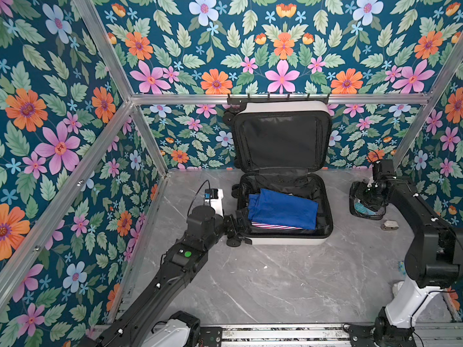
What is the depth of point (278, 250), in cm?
94.5
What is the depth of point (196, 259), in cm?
54.8
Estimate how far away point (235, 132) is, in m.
0.902
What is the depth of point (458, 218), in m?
0.847
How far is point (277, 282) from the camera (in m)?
0.871
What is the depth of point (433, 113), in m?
0.956
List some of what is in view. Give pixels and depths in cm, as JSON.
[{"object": "small grey white box", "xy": [388, 225], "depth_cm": 98.3}]
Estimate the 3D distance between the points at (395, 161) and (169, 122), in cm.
109.3
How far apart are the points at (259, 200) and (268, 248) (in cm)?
20.1
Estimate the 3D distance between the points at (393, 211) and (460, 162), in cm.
32.3
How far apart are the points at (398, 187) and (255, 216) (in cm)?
51.5
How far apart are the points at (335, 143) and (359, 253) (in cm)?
52.0
